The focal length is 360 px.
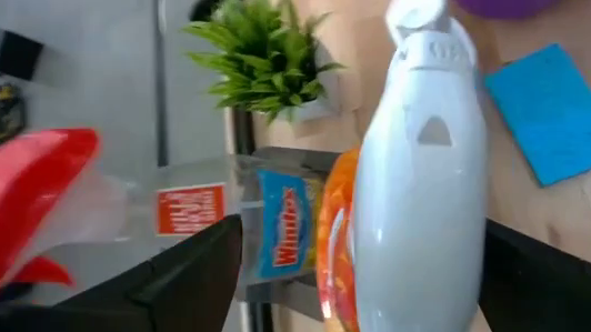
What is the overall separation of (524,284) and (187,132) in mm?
1732

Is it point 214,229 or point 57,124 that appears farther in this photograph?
point 57,124

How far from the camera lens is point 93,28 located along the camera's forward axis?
223.8cm

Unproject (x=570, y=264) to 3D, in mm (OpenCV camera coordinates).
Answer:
(56, 20, 68)

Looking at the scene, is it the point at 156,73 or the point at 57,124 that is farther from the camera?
the point at 57,124

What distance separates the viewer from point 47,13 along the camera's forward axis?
2542 mm

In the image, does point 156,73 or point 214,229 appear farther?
point 156,73

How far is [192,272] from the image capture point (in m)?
0.07

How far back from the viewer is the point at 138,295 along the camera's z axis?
0.205 feet

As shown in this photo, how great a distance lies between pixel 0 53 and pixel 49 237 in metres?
2.92

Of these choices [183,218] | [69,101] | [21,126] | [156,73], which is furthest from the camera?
[21,126]

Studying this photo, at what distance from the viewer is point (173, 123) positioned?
5.789 feet

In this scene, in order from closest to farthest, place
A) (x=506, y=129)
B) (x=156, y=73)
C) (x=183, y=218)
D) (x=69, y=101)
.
(x=183, y=218)
(x=506, y=129)
(x=156, y=73)
(x=69, y=101)

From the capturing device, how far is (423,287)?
0.08m

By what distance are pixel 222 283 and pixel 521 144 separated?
278mm

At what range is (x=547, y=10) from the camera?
0.29 meters

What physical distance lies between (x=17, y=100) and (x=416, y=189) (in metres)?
3.20

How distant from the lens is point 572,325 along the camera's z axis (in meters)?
0.06

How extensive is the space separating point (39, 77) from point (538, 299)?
3.04 metres

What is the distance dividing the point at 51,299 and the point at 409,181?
2.36 meters

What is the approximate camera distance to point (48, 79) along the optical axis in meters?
2.42

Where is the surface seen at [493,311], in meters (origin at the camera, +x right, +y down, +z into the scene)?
(0.049, 0.036, 0.085)

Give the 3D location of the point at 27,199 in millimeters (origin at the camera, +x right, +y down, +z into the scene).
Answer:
(-99, 12, 139)
